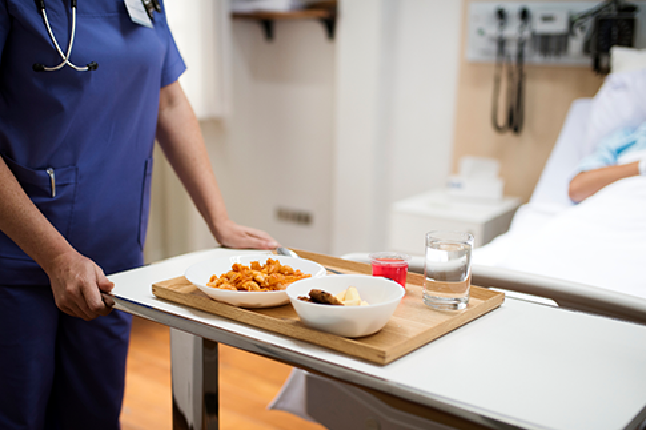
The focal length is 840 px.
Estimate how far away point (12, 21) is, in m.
1.351
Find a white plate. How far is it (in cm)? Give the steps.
Location: (247, 297)
Edges: (188, 280), (325, 273)
Apparent span = √((325 − 188)² + (280 − 273)²) = 137 px
Physical span ≈ 20.6 cm
Depth = focal length × physical span / apparent span = 840 × 20.6 / 137 = 126.3 cm
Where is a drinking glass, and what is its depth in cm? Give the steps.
Location: (448, 269)
Edges: (445, 309), (449, 230)
Apparent span = √((449 − 445)² + (309 − 230)²) = 79 px
Physical span ≈ 11.1 cm
Depth = focal length × physical span / apparent span = 840 × 11.1 / 79 = 118.0 cm
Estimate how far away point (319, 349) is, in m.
1.063
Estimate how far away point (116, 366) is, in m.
1.620
